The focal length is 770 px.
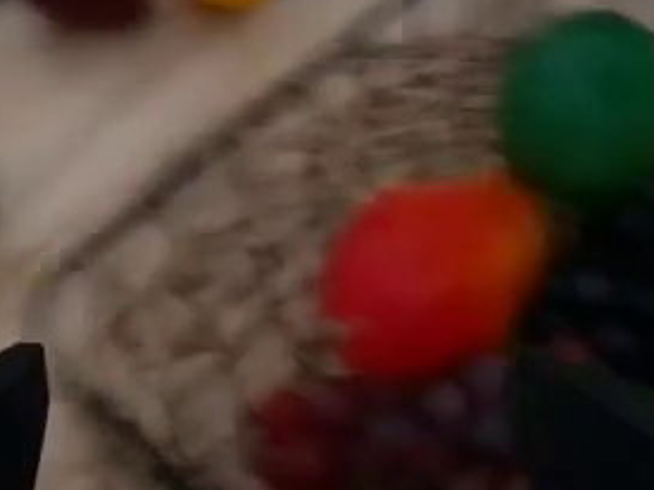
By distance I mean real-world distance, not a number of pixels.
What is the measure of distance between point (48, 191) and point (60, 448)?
5.27 inches

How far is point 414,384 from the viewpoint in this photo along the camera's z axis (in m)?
0.263

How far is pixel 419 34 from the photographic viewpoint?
0.445 m

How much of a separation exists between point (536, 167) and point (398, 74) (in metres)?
0.137

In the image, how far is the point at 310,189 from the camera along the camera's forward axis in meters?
0.370

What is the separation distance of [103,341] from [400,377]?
138mm

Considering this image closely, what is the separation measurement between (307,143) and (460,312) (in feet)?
0.503

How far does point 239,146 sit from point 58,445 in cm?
16.6

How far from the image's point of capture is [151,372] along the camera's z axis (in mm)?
317

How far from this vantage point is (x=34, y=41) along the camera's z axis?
0.427 m

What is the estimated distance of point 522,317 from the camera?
0.303 meters

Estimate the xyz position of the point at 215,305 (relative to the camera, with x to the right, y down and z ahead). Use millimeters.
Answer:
(-50, 27, 335)

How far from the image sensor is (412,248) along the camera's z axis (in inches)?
10.17

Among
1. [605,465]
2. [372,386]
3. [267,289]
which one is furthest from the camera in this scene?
[267,289]

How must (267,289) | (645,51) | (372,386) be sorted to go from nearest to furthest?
(372,386)
(645,51)
(267,289)

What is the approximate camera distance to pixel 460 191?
11.30 inches

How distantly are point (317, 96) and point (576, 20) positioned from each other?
0.135m

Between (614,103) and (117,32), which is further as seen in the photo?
(117,32)

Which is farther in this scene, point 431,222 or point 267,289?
point 267,289

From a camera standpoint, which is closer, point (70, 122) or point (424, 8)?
point (70, 122)

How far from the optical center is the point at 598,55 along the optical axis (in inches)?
11.67

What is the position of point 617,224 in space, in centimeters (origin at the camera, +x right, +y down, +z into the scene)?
(11.0, -0.8, 31.6)

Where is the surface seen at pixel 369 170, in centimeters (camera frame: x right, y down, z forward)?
(1.9, -3.6, 37.9)
